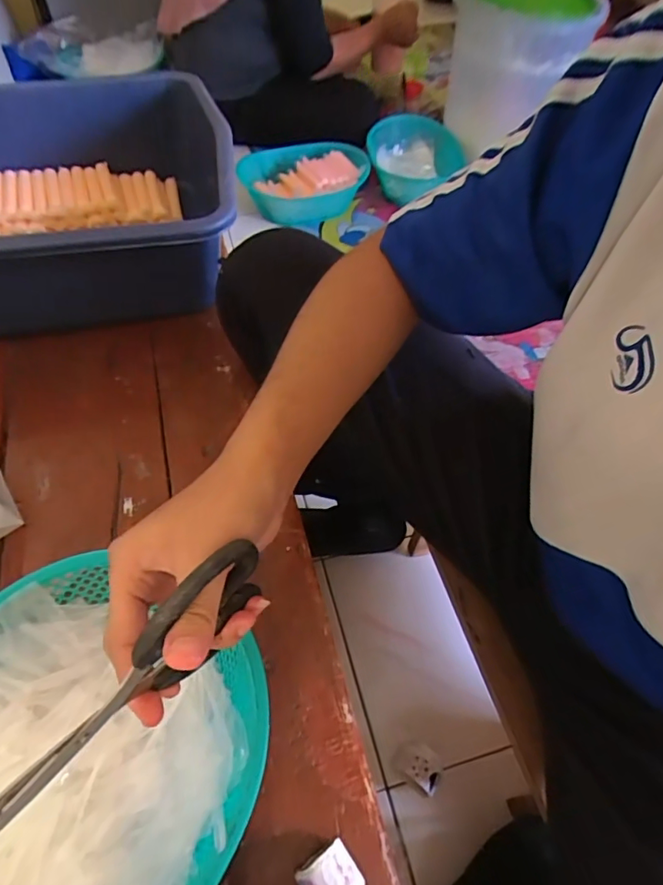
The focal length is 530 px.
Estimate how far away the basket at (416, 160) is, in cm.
137.4
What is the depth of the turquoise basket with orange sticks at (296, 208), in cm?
128.7
